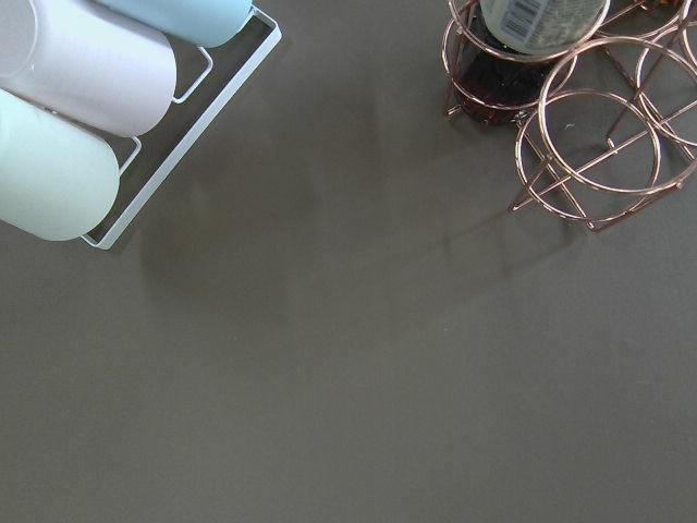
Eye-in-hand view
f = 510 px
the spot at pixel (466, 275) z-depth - 0.371 metres
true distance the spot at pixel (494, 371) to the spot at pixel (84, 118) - 0.312 metres
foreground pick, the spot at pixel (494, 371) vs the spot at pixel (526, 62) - The spot at pixel (526, 62)
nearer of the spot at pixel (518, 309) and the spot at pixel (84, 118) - The spot at pixel (84, 118)
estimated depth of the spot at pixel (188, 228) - 0.400 metres
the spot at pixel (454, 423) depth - 0.357 metres
